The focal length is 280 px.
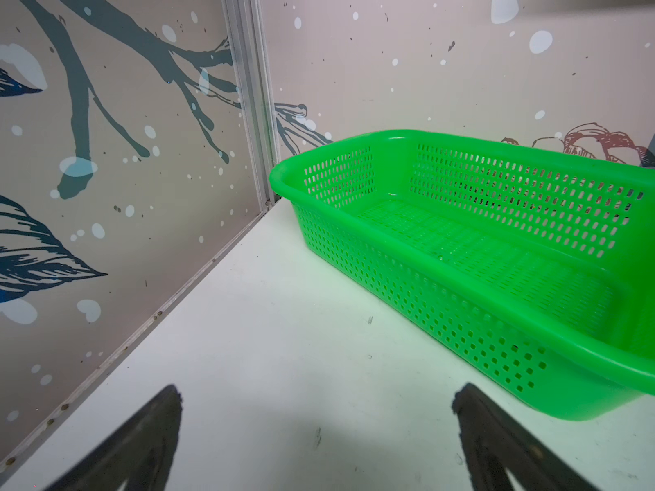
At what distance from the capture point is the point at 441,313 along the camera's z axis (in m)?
0.22

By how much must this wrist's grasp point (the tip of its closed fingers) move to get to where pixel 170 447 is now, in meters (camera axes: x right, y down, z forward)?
(-0.045, 0.011, -0.008)

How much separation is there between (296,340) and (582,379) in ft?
0.64

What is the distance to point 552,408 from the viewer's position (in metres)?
0.18

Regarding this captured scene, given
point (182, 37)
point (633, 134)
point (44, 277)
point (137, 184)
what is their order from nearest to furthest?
point (44, 277) → point (137, 184) → point (182, 37) → point (633, 134)

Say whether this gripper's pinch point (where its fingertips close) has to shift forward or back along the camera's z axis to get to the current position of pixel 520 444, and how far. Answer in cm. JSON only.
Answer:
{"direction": "back", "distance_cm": 2.5}

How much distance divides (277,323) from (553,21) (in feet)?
1.51

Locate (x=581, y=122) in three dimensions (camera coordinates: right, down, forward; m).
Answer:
(0.338, -0.154, 0.376)

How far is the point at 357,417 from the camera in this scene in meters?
0.20

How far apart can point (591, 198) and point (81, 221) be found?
1.694 feet

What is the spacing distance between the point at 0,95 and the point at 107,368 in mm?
251

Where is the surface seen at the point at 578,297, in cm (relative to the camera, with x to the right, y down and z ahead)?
(24.7, 4.8, 28.2)

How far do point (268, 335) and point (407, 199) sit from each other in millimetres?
312

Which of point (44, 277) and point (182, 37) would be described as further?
point (182, 37)

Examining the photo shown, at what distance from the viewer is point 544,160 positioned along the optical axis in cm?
31.9

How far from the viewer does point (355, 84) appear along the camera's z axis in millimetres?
433

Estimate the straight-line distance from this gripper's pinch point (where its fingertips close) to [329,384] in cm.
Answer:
13.7

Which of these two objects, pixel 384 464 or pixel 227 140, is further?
pixel 227 140

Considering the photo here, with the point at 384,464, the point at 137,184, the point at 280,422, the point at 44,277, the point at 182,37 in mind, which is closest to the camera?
the point at 384,464

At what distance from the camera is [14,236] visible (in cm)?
21.5

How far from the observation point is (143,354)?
0.25 metres

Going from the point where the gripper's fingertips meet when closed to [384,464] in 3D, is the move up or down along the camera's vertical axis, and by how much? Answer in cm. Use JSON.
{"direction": "down", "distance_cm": 8.1}

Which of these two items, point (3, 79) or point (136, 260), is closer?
point (3, 79)

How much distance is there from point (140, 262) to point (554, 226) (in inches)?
19.22

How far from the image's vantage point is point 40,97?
21.8cm

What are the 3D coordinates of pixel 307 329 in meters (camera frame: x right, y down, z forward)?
(-0.020, 0.074, 0.265)

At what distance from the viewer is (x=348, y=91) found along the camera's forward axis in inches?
17.36
